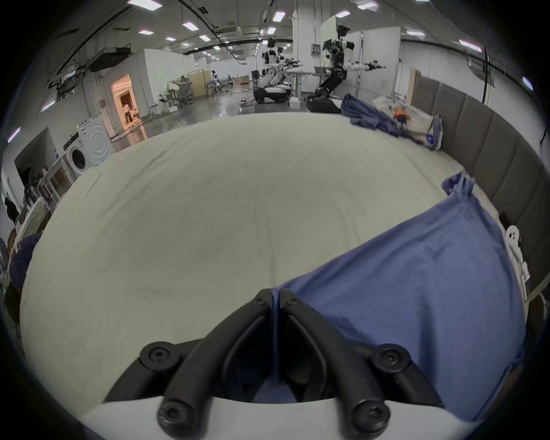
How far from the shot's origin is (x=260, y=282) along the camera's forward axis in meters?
0.14

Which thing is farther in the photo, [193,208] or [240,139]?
[240,139]

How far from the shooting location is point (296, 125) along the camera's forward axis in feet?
1.47

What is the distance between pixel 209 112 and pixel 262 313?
4.15 metres

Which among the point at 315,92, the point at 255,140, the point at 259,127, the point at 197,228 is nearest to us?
the point at 197,228

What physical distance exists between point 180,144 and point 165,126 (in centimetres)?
384.3

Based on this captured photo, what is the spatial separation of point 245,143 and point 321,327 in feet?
1.25

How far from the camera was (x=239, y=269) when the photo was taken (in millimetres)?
152

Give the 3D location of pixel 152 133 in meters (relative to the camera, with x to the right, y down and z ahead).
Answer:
(-2.829, -2.024, 2.685)

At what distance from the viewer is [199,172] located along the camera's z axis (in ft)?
0.89

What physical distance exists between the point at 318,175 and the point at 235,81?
6.83 metres

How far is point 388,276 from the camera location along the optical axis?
0.13 metres

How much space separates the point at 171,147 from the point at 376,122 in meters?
0.73

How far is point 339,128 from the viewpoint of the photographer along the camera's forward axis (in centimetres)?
44.4

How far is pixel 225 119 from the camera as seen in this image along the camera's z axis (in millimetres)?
537

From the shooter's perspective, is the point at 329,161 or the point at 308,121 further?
the point at 308,121

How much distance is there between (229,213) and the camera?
201mm

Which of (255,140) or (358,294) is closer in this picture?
(358,294)

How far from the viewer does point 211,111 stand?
3.02 m

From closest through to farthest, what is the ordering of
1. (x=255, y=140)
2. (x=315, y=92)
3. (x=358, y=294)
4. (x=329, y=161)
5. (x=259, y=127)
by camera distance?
(x=358, y=294), (x=329, y=161), (x=255, y=140), (x=259, y=127), (x=315, y=92)

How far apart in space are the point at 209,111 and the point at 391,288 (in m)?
4.32

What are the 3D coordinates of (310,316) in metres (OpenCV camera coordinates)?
(0.018, 0.049, 0.072)

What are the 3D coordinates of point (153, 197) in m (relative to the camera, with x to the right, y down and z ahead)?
(-0.211, -0.040, 0.230)
